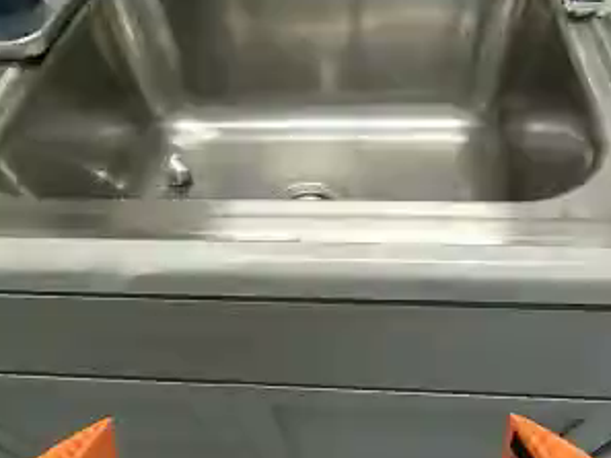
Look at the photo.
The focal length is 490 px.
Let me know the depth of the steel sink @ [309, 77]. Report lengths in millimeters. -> 757 millimeters.
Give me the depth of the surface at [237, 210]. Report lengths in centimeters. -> 38.9 centimeters.
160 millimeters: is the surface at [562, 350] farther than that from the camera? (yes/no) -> Yes.
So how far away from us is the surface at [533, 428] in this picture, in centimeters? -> 15.1 centimeters.
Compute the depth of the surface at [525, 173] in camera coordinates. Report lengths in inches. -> 21.6 inches.
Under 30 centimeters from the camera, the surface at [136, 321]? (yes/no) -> No.
